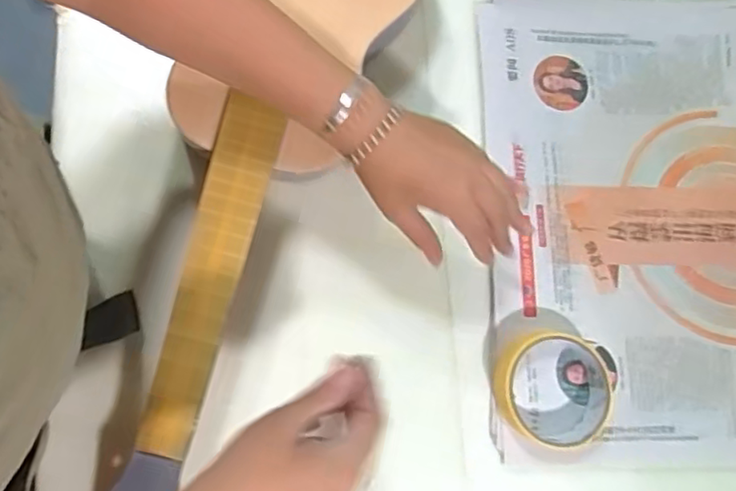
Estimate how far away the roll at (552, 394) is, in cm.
47.3
